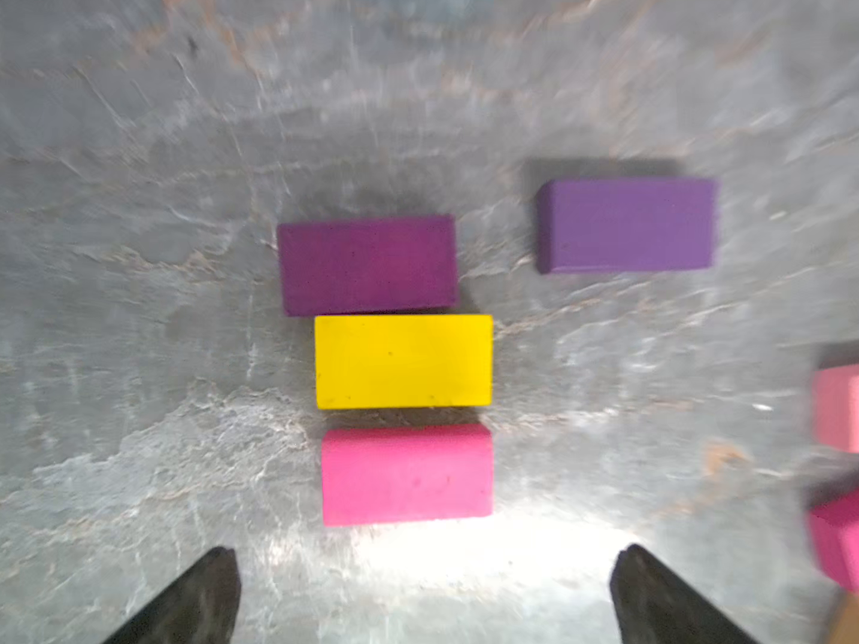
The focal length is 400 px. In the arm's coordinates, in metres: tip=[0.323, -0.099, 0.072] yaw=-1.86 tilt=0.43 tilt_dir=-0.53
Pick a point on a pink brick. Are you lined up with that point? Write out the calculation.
Pink brick: pixel (407, 474)
Spot straight below the gripper: (408, 486)
Gap right in the image ≈ 0.000 m
Gap up in the image ≈ 0.003 m
Image right, in the arm's axes = (cos(yaw), sin(yaw)) = (cos(-1.86), sin(-1.86)) = (-0.285, -0.958)
Image up, in the arm's axes = (-sin(yaw), cos(yaw)) = (0.958, -0.285)
Move = gap right × image right + gap up × image up = 0.000 × (-0.285, -0.958) + 0.003 × (0.958, -0.285) = (0.003, -0.001) m
Target = tip + move = (0.323, -0.099) + (0.003, -0.001) = (0.326, -0.100) m
Length of the move = √(0.003² + (-0.001)²) = 0.003 m
Lined up (within 0.02 m)? 0.003 < 0.02, so yes
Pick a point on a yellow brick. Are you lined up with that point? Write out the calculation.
Yellow brick: pixel (403, 360)
Spot straight below the gripper: (408, 486)
Gap right in the image ≈ -0.002 m
Gap up in the image ≈ 0.040 m
Image right, in the arm's axes = (cos(yaw), sin(yaw)) = (cos(-1.86), sin(-1.86)) = (-0.285, -0.958)
Image up, in the arm's axes = (-sin(yaw), cos(yaw)) = (0.958, -0.285)
Move = gap right × image right + gap up × image up = -0.002 × (-0.285, -0.958) + 0.040 × (0.958, -0.285) = (0.039, -0.009) m
Target = tip + move = (0.323, -0.099) + (0.039, -0.009) = (0.362, -0.108) m
Length of the move = √(0.039² + (-0.009)²) = 0.040 m
Lined up (within 0.02 m)? 0.040 ≥ 0.02, so no
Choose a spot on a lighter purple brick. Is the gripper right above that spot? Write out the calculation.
Lighter purple brick: pixel (625, 225)
Spot straight below the gripper: (408, 486)
Gap right in the image ≈ 0.073 m
Gap up in the image ≈ 0.083 m
Image right, in the arm's axes = (cos(yaw), sin(yaw)) = (cos(-1.86), sin(-1.86)) = (-0.285, -0.958)
Image up, in the arm's axes = (-sin(yaw), cos(yaw)) = (0.958, -0.285)
Move = gap right × image right + gap up × image up = 0.073 × (-0.285, -0.958) + 0.083 × (0.958, -0.285) = (0.059, -0.094) m
Target = tip + move = (0.323, -0.099) + (0.059, -0.094) = (0.382, -0.193) m
Length of the move = √(0.059² + (-0.094)²) = 0.111 m
Lined up (within 0.02 m)? 0.111 ≥ 0.02, so no
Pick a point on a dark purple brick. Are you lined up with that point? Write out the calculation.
Dark purple brick: pixel (368, 265)
Spot straight below the gripper: (408, 486)
Gap right in the image ≈ -0.014 m
Gap up in the image ≈ 0.070 m
Image right, in the arm's axes = (cos(yaw), sin(yaw)) = (cos(-1.86), sin(-1.86)) = (-0.285, -0.958)
Image up, in the arm's axes = (-sin(yaw), cos(yaw)) = (0.958, -0.285)
Move = gap right × image right + gap up × image up = -0.014 × (-0.285, -0.958) + 0.070 × (0.958, -0.285) = (0.071, -0.007) m
Target = tip + move = (0.323, -0.099) + (0.071, -0.007) = (0.394, -0.106) m
Length of the move = √(0.071² + (-0.007)²) = 0.071 m
Lined up (within 0.02 m)? 0.071 ≥ 0.02, so no
